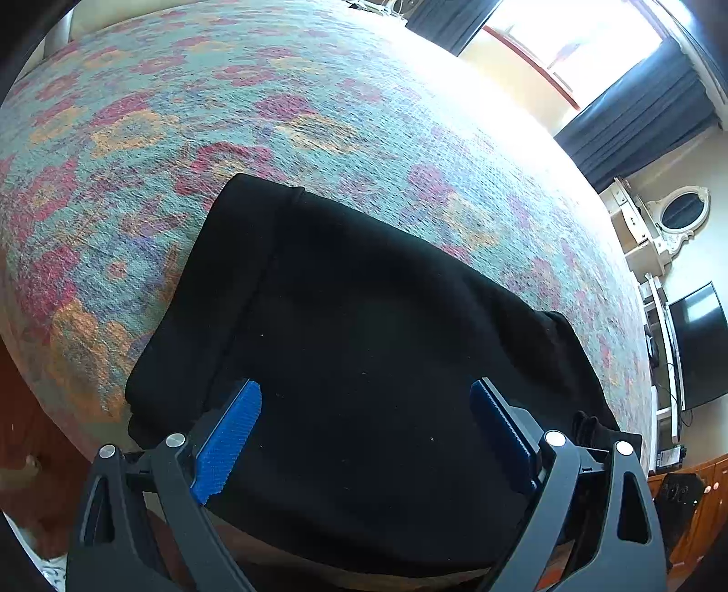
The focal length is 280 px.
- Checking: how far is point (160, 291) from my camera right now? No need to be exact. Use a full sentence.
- Point (160, 291) is at a depth of 5 inches.
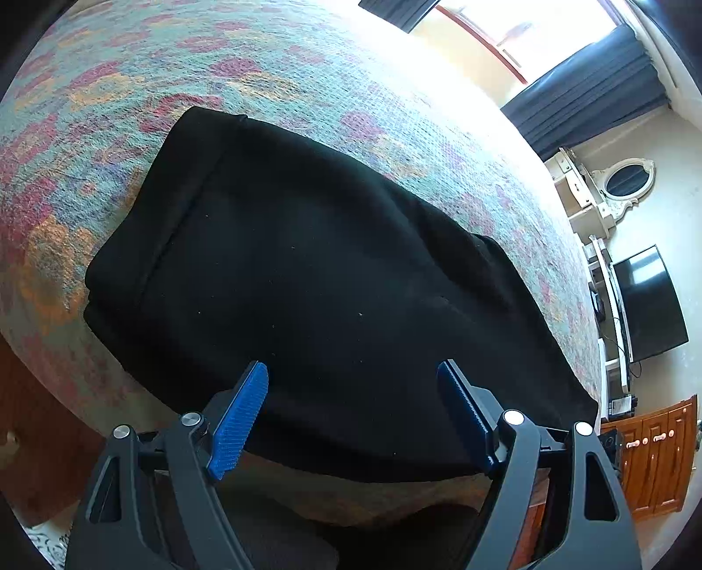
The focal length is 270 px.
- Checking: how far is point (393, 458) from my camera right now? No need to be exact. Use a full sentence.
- Point (393, 458) is at a depth of 6 inches.
